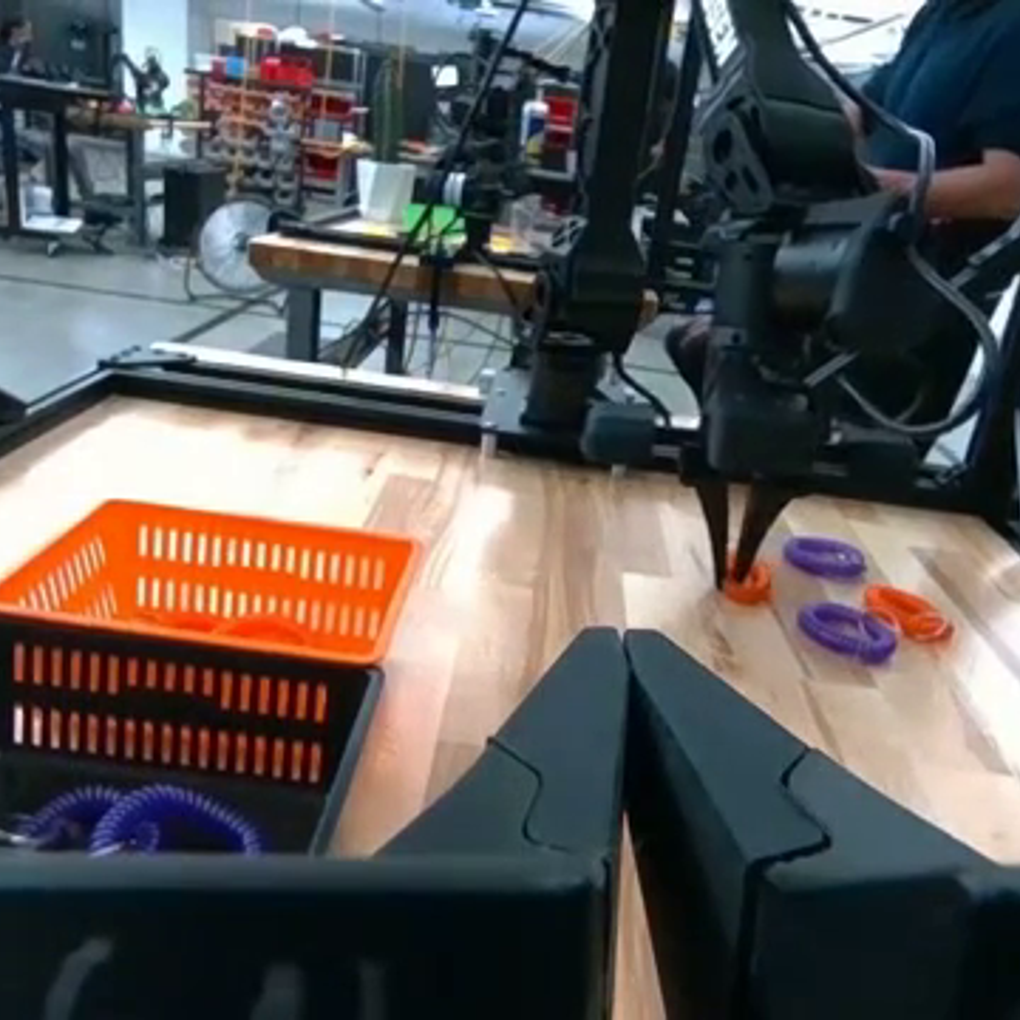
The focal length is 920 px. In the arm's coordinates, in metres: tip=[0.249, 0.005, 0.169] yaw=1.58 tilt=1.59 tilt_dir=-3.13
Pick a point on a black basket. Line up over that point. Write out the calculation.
Black basket: at (24, 709)
Going straight down, the gripper lands: below the image
Offset right in the image ≈ -0.190 m
Offset up in the image ≈ 0.205 m
Image right, in the arm's axes = (cos(yaw), sin(yaw)) = (cos(1.58), sin(1.58)) = (-0.009, 1.000)
Image up, in the arm's axes = (-sin(yaw), cos(yaw)) = (-1.000, -0.009)
Move = offset right * image right + offset up * image up = -0.190 * (-0.009, 1.000) + 0.205 * (-1.000, -0.009) = (-0.203, -0.192) m
Goal = tip + move = (0.249, 0.005) + (-0.203, -0.192) = (0.046, -0.187) m
Distance to move = sqrt((-0.203)^2 + (-0.192)^2) = 0.279 m
Already lined up (within 0.02 m)? 0.279 >= 0.02, so no
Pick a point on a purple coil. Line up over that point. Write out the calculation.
Purple coil: at (162, 817)
Going straight down, the gripper lands: below the image
Offset right in the image ≈ -0.121 m
Offset up in the image ≈ 0.160 m
Image right, in the arm's axes = (cos(yaw), sin(yaw)) = (cos(1.58), sin(1.58)) = (-0.009, 1.000)
Image up, in the arm's axes = (-sin(yaw), cos(yaw)) = (-1.000, -0.009)
Move = offset right * image right + offset up * image up = -0.121 * (-0.009, 1.000) + 0.160 * (-1.000, -0.009) = (-0.159, -0.122) m
Goal = tip + move = (0.249, 0.005) + (-0.159, -0.122) = (0.090, -0.117) m
Distance to move = sqrt((-0.159)^2 + (-0.122)^2) = 0.200 m
Already lined up (within 0.02 m)? 0.200 >= 0.02, so no
